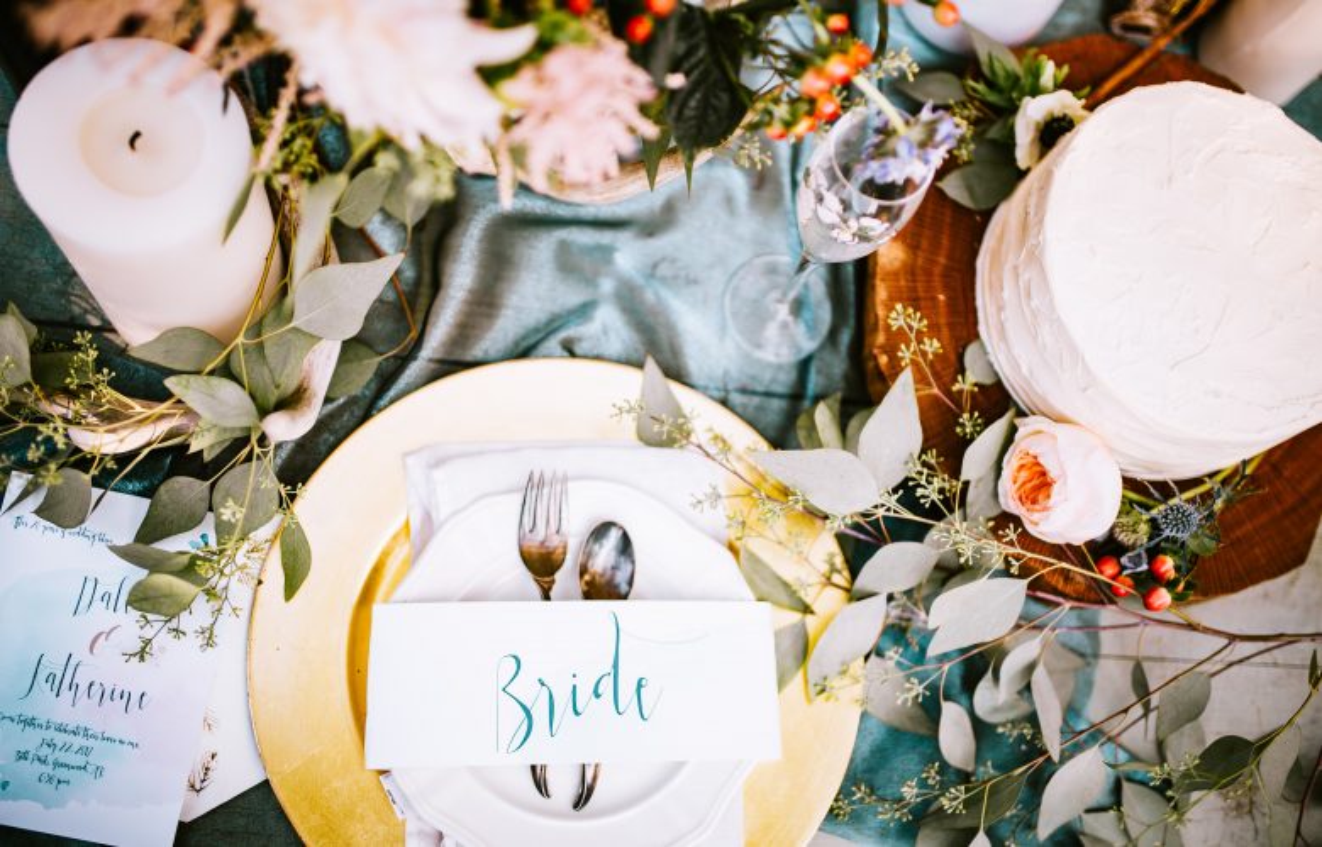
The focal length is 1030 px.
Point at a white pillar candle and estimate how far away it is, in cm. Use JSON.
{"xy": [144, 185], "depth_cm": 44.3}
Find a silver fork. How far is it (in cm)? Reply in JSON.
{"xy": [543, 549], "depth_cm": 54.4}
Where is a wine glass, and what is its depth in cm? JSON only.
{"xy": [831, 229], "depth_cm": 53.7}
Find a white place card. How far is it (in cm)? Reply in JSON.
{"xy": [570, 681], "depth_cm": 52.8}
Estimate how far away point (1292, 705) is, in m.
0.67
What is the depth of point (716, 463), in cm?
57.1
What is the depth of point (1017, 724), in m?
0.63
